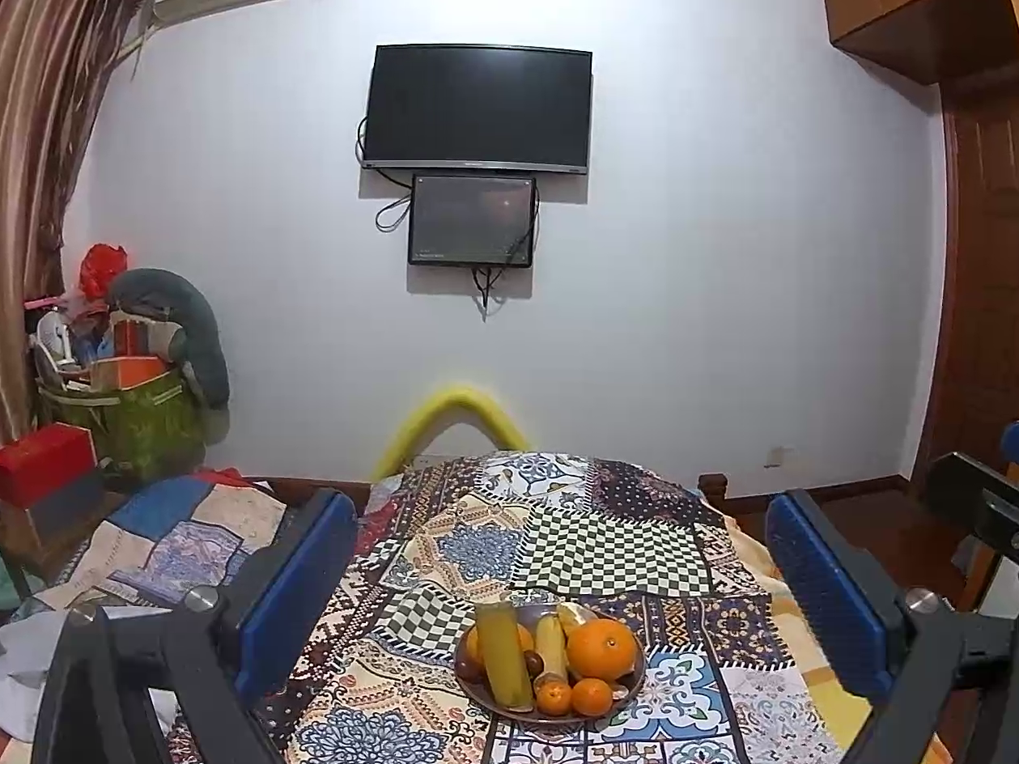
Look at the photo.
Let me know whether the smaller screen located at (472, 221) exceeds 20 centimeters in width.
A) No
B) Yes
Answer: B
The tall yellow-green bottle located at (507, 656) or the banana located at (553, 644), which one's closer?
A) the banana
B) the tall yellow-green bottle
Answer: B
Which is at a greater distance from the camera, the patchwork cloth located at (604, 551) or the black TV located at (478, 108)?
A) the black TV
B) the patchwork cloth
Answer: A
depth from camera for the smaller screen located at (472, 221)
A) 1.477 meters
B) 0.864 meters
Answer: A
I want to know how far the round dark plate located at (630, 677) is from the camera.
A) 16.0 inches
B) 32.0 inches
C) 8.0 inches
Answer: A
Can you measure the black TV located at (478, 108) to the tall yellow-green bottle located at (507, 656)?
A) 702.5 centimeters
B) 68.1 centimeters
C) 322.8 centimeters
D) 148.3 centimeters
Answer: D
